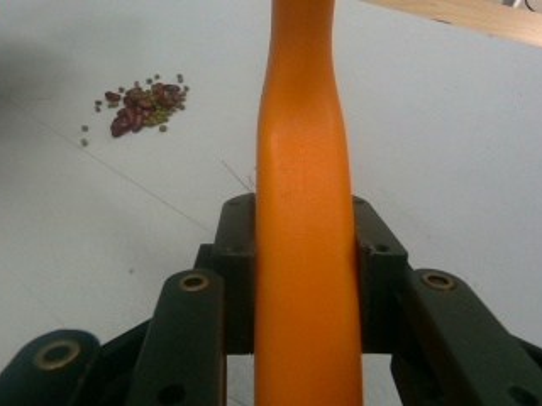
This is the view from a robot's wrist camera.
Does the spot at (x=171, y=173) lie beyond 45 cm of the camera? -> Nope.
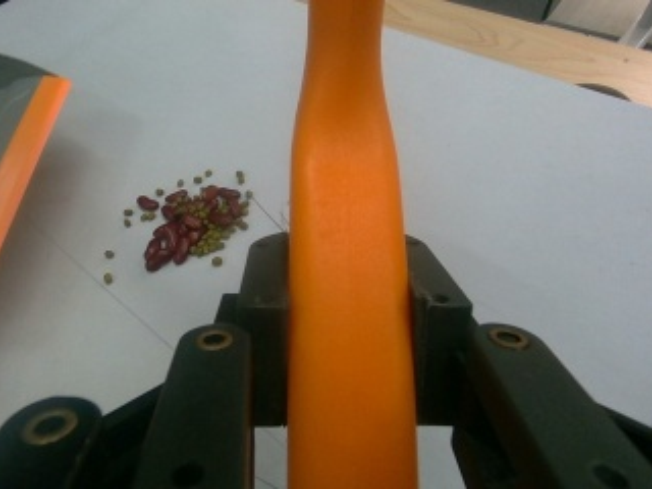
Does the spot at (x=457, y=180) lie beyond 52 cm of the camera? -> Nope.
